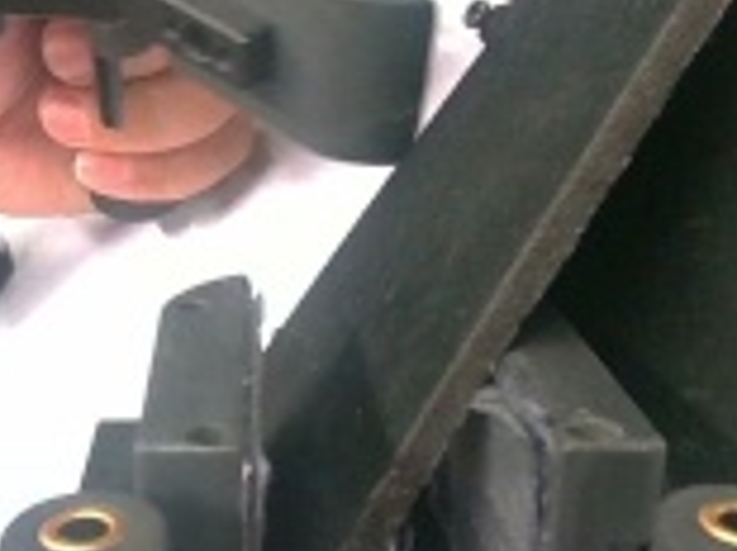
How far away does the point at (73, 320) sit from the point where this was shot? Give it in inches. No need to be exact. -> The camera is 10 inches from the point at (73, 320).
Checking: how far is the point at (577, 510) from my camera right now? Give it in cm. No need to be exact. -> About 7 centimeters.
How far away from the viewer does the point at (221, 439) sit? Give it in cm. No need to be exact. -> The depth is 7 centimeters.
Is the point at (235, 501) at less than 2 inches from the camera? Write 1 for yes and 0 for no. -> 0
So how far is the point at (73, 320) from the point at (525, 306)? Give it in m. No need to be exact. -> roughly 0.20 meters
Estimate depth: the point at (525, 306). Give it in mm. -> Roughly 83 millimeters from the viewpoint.
